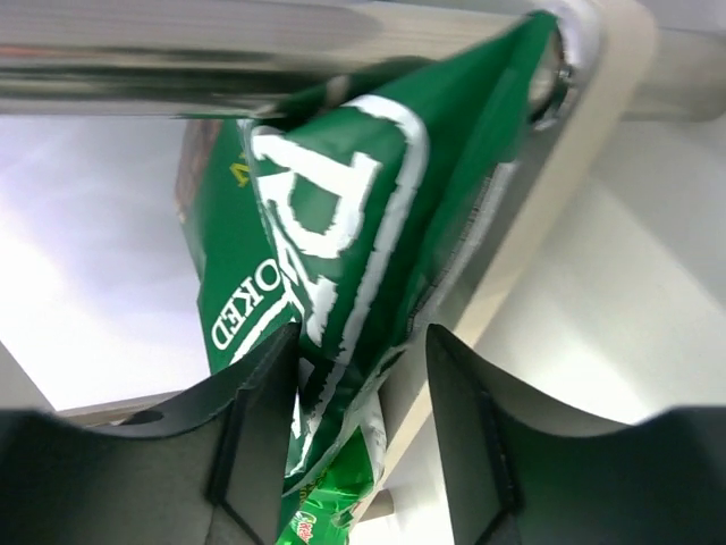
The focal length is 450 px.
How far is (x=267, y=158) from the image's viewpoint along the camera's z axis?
0.338 feet

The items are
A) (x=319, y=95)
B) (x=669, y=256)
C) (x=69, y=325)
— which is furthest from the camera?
(x=69, y=325)

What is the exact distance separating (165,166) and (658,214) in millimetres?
452

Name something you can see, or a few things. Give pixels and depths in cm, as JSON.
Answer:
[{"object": "dark green bag", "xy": [328, 204], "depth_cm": 9.7}]

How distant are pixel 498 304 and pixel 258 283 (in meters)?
0.089

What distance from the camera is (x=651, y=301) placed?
0.161 meters

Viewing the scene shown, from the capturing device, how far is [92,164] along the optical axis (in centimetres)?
44.4

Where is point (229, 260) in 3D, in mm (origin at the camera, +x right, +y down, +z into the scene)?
(-53, -6, 171)

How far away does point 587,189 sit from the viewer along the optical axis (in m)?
0.185

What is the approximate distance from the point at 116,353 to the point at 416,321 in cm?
69.2

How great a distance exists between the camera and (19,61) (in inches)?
2.94

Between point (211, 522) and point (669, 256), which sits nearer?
point (211, 522)

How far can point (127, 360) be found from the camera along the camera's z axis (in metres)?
0.697

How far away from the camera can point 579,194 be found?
0.189m

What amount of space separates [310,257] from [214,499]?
0.056 m

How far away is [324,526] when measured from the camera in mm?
269

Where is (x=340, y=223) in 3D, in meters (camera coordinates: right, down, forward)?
(-0.006, -0.012, 0.097)

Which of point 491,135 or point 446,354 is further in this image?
point 446,354
